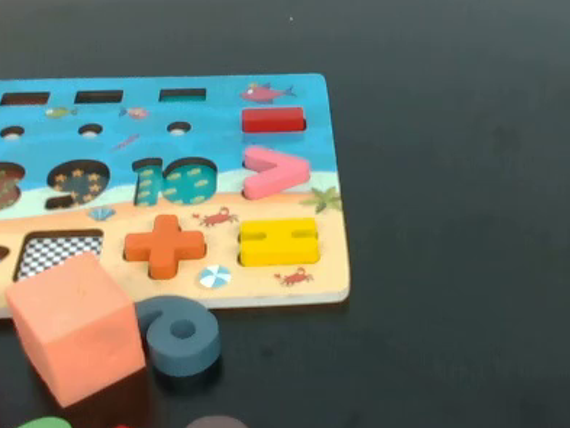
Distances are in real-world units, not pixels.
The distance of the point at column 155, row 23 from the point at column 518, row 377 is about 30.8 cm.
The board at column 211, row 100 sits 42.3 cm from the camera.
The point at column 518, row 377 is at a depth of 29.1 cm.
The distance between the lens and the point at column 187, row 267 is 32.9 cm.
As for the point at column 403, row 76 and the point at column 65, row 274, the farther away is the point at column 403, row 76.
